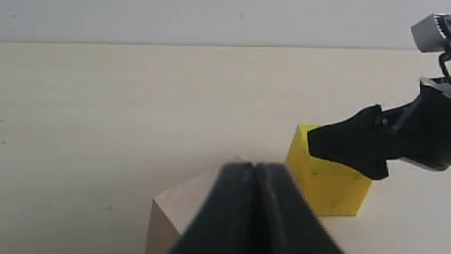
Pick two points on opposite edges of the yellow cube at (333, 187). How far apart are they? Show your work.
Real size ≈ 9.1 cm
Edges: (291, 143), (357, 212)
Apparent size = √((357 − 291)² + (212 − 143)²) = 95 px
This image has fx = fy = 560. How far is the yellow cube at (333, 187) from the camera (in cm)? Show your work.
Depth = focal length × real size ÷ apparent size = 560 × 9.1 ÷ 95 = 53.6 cm
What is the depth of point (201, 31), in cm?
68.2
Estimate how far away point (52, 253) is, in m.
0.445
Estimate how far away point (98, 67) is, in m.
0.625
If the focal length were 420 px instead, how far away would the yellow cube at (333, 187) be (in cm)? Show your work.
Depth = focal length × real size ÷ apparent size = 420 × 9.1 ÷ 95 = 40.2 cm
